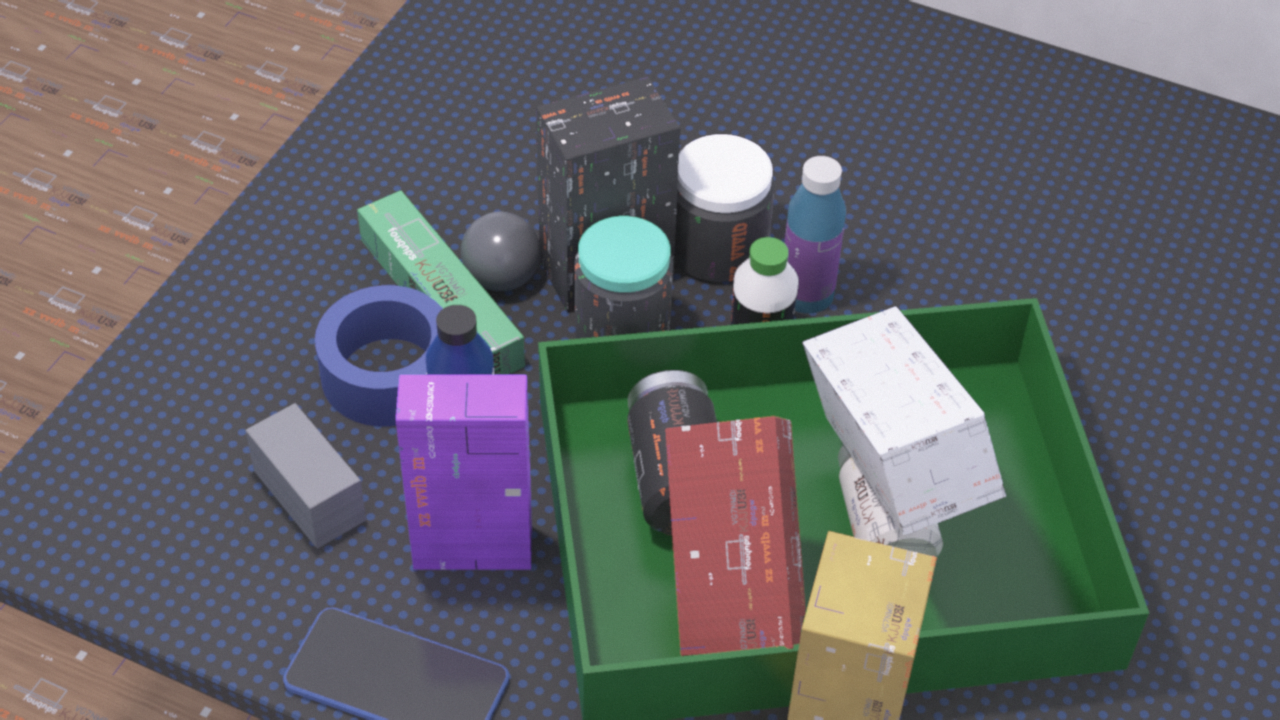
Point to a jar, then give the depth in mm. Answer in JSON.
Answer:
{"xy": [622, 279], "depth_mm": 1538}

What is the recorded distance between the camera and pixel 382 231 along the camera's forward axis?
166.2 centimetres

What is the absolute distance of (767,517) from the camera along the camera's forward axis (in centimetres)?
137.9

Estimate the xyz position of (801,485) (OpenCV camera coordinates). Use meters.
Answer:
(0.126, 0.098, 1.543)

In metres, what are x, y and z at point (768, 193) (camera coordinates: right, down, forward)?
(0.107, -0.138, 1.639)

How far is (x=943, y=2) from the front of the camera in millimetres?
1916

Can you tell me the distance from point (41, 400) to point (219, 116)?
1.771 ft

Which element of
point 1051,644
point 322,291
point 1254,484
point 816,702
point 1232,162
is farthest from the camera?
point 1232,162

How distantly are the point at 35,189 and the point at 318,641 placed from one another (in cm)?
144.8

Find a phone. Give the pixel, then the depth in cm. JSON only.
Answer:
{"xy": [391, 673], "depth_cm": 142.0}

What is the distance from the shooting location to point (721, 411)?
159.0 centimetres

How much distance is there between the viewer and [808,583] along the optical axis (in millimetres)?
1484

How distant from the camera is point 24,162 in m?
2.719

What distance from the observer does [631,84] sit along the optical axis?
1.578 meters

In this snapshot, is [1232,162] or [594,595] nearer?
[594,595]

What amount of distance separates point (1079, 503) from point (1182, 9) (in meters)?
0.548

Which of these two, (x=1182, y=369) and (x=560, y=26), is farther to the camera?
(x=560, y=26)

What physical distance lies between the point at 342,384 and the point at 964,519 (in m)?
0.495

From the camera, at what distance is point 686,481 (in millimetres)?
1405
